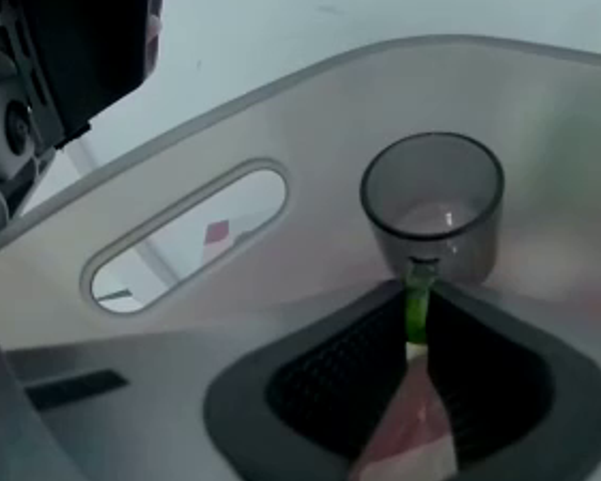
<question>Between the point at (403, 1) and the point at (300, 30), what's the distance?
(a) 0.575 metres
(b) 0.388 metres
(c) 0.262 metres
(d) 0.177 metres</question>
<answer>(d)</answer>
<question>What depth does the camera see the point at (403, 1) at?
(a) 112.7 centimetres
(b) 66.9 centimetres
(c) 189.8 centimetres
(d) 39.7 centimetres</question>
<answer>(d)</answer>
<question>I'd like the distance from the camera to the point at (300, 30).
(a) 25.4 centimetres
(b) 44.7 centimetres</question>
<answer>(b)</answer>
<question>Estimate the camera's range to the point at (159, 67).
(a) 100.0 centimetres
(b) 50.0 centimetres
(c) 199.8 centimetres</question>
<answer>(b)</answer>
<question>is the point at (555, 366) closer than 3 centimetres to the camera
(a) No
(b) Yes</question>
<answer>(a)</answer>
